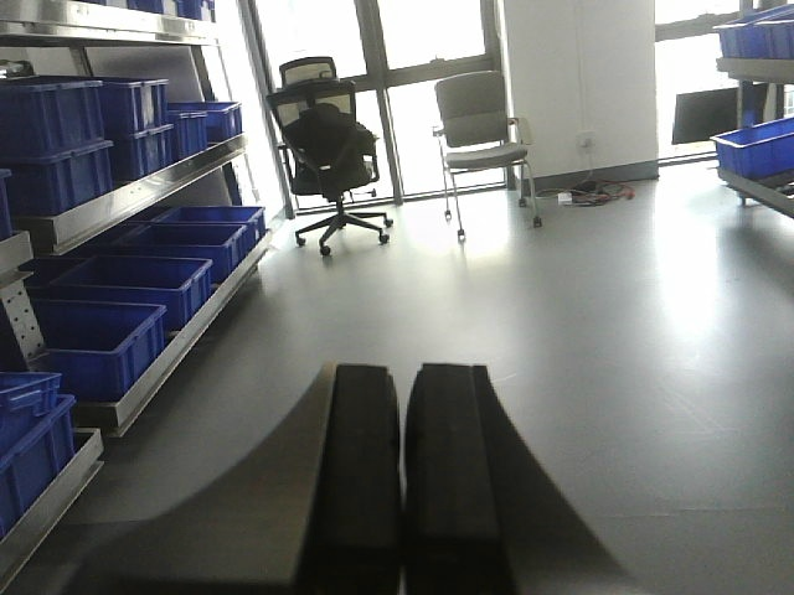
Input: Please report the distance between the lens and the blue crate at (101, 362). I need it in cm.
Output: 178.0 cm.
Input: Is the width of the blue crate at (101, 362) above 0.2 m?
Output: Yes.
